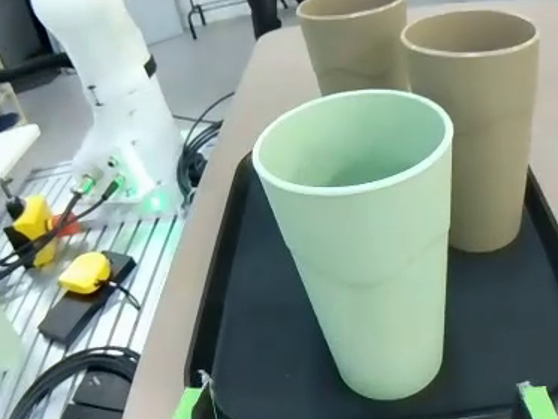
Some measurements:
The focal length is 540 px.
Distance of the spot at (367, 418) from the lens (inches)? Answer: 11.5 in.
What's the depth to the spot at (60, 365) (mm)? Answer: 581 mm.
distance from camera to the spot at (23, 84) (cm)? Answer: 440.1 cm.
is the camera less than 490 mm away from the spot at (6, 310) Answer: No.
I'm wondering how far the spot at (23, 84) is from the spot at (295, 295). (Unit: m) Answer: 4.771 m.
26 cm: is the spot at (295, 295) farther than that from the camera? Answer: Yes.
